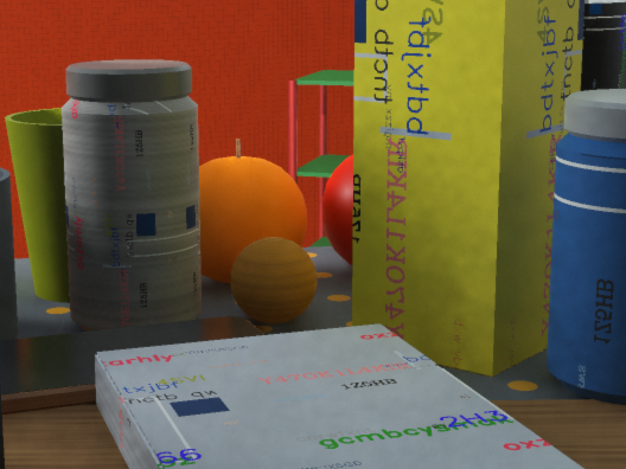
Give me the range from the camera to the jar at x=132, y=193.
56.2 cm
What is the distance between the camera and the ball at x=273, y=280?
58.7 cm
Pixel x=78, y=237 is how far from the camera?
57.6 cm
Give an estimate of the distance between the jar at x=132, y=193 and the ball at x=273, y=280.
8.0 cm
